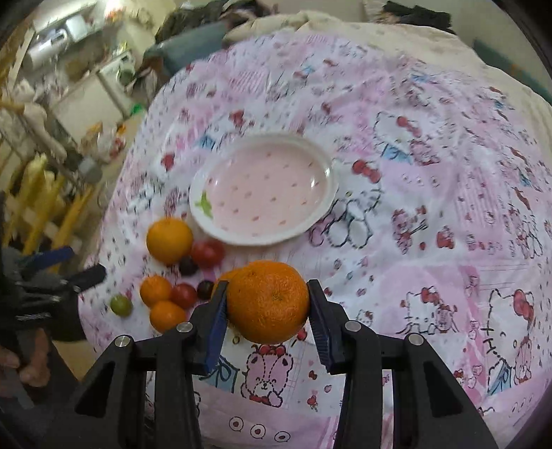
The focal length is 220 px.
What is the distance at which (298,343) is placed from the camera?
0.592 ft

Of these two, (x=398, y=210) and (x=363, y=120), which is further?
(x=363, y=120)

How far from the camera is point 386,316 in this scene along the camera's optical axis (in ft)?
0.572

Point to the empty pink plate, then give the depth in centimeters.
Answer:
(263, 189), 30.4 centimeters

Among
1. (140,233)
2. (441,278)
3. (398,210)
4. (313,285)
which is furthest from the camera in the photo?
(140,233)

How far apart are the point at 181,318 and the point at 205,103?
460 millimetres

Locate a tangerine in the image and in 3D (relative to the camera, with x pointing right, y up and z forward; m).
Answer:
(269, 301), at (-0.003, -0.034, 0.091)

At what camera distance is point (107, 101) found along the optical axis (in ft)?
5.338

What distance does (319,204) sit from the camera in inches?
10.06

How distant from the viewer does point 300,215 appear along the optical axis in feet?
0.864

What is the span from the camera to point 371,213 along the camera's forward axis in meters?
0.242

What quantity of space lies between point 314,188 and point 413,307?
19.1 cm

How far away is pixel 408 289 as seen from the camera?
7.47 inches

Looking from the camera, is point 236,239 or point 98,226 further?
point 98,226

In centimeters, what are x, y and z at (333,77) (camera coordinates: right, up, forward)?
(13.6, 34.1, 40.9)

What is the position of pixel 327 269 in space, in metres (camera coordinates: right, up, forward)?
(0.052, -0.045, 0.214)

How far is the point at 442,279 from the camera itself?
186mm

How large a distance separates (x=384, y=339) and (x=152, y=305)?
23.9cm

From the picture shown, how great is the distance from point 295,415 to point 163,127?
577 mm
